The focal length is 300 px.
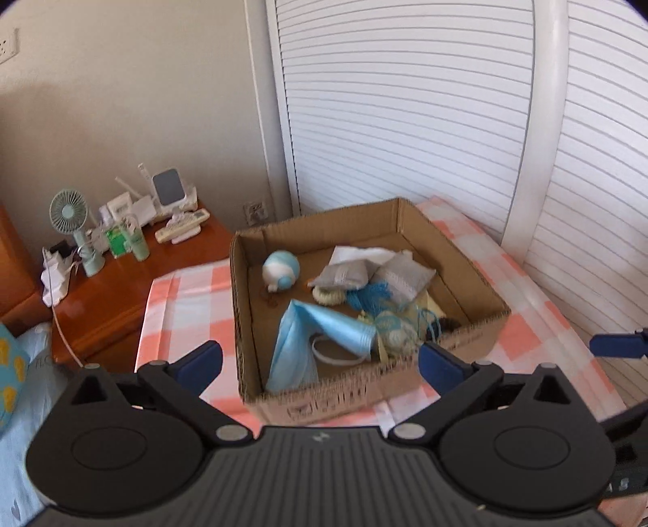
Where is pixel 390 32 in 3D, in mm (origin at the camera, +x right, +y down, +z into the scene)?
(129, -446, 425)

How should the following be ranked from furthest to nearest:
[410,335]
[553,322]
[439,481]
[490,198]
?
[490,198] > [553,322] > [410,335] > [439,481]

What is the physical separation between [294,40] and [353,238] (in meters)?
0.60

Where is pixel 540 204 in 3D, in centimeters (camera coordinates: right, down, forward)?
(32.0, -9.7, 34.8)

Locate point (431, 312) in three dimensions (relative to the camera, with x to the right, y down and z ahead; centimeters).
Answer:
(11.6, 4.4, 30.3)

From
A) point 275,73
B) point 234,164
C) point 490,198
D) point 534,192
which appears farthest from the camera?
point 234,164

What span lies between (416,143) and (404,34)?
0.22m

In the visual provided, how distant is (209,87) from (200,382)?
86.3cm

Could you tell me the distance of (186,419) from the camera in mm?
62

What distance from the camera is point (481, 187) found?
46.4cm

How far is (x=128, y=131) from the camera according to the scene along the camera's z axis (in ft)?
2.05

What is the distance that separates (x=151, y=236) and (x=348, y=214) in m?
0.50

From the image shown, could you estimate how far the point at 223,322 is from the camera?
0.36 meters

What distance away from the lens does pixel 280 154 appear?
944mm

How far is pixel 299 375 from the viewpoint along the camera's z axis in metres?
0.26

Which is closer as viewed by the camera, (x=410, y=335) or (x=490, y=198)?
(x=410, y=335)

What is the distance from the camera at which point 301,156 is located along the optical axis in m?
0.89

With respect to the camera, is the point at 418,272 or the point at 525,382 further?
the point at 418,272

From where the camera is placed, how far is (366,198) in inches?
29.03

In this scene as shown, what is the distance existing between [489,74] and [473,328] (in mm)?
388

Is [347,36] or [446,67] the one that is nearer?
[446,67]

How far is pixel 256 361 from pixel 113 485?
270 mm

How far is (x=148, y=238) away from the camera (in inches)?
25.11
